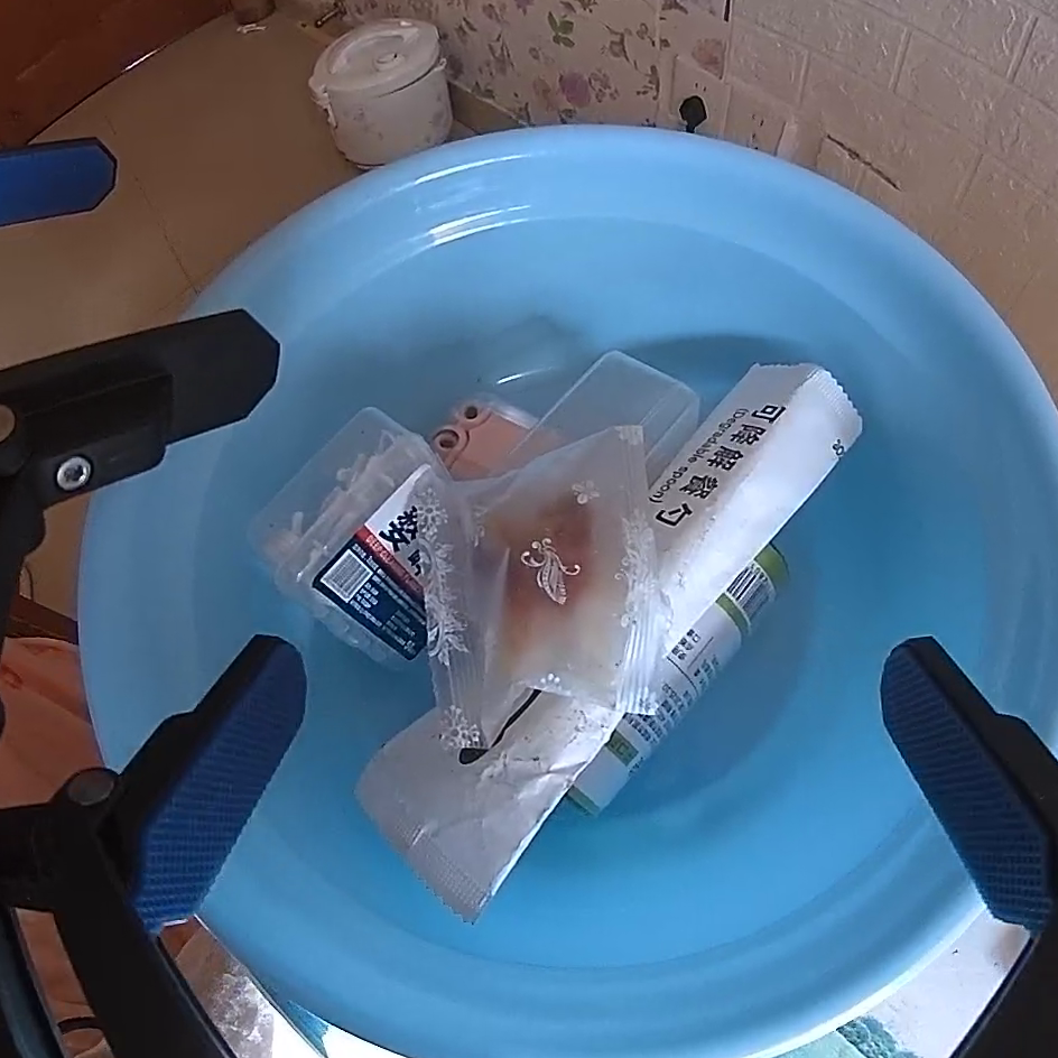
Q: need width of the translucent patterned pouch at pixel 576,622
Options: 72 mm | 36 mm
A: 36 mm
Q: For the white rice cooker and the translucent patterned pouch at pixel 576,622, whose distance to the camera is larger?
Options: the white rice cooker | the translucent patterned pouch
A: the white rice cooker
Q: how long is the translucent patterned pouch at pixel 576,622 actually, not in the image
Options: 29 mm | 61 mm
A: 61 mm
